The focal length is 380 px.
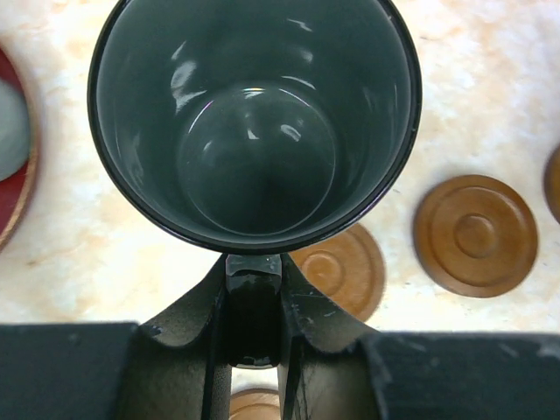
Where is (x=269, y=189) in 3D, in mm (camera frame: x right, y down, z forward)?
(-5, -9, 167)

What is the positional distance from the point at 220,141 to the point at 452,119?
0.283 meters

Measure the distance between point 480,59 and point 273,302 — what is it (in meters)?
0.380

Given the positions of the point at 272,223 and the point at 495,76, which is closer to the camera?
the point at 272,223

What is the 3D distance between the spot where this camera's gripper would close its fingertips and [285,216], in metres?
0.026

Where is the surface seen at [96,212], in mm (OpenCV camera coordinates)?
(-169, 2, 337)

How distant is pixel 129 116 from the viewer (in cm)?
12.0

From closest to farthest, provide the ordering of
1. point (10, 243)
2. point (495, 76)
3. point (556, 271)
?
point (10, 243), point (556, 271), point (495, 76)

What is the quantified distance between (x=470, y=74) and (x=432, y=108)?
0.052 meters

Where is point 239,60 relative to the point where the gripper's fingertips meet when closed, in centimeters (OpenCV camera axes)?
(-0.7, -7.9, 0.2)

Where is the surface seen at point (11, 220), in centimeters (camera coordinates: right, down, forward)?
(-22.8, 0.9, 30.5)

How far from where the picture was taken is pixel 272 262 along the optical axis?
0.366 feet

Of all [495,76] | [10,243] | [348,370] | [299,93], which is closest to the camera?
[348,370]

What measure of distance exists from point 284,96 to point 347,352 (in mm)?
137

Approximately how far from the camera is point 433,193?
0.347m

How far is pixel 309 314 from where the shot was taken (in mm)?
85

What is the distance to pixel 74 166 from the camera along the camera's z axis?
0.342 meters

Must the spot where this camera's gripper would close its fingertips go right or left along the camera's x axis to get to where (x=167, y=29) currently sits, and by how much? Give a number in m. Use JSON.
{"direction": "left", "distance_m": 0.027}

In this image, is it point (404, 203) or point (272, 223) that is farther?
point (404, 203)

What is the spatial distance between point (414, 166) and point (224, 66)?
0.257 m

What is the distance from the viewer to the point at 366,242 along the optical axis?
33.6cm

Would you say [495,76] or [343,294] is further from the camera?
[495,76]

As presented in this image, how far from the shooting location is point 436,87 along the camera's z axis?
37.4 centimetres

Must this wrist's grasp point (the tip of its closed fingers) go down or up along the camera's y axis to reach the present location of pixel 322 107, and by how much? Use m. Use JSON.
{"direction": "up", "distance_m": 0.061}

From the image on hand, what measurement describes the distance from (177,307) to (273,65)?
0.105m

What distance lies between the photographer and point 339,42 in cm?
12.6

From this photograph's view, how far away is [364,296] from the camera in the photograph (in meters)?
0.332
